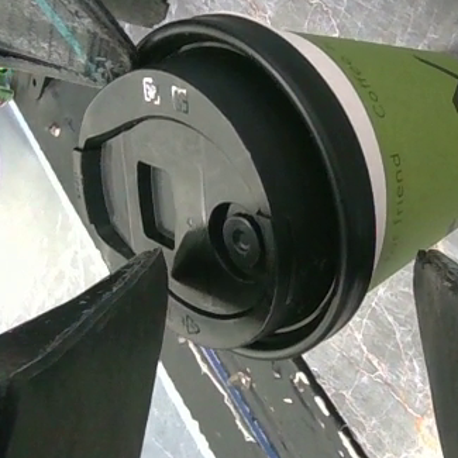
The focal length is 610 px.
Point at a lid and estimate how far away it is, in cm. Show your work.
Pixel: (205, 188)
Endpoints: (150, 67), (268, 334)
Apparent size = √((268 - 150)² + (334 - 67)²) = 292 px
Actual size ≈ 6.2 cm
Distance = focal length · actual size / apparent size = 610 · 6.2 / 292 = 13.0 cm
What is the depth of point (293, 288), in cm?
12.5
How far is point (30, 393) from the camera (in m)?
0.073
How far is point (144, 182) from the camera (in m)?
0.148
